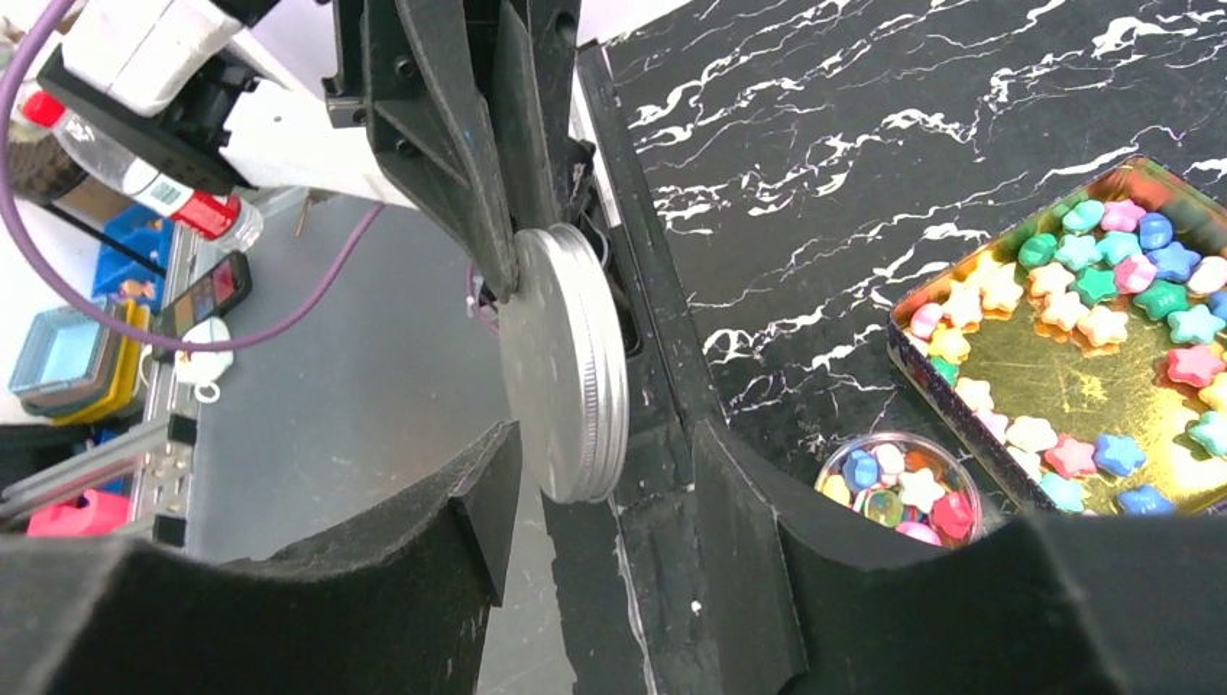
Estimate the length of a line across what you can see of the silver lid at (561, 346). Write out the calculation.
Physical size ≈ 7.6 cm
Edges: (545, 231), (583, 500)
Size in the image = √((583 - 545)² + (500 - 231)²) = 272 px
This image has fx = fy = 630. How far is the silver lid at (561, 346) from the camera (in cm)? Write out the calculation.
Distance from the camera = focal length × physical size / size in the image = 630 × 7.6 / 272 = 17.6 cm
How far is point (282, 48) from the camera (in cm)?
60.9
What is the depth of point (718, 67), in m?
0.58
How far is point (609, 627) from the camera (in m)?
0.42
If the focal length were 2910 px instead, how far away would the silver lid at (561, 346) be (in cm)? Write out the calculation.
Distance from the camera = focal length × physical size / size in the image = 2910 × 7.6 / 272 = 81.3 cm
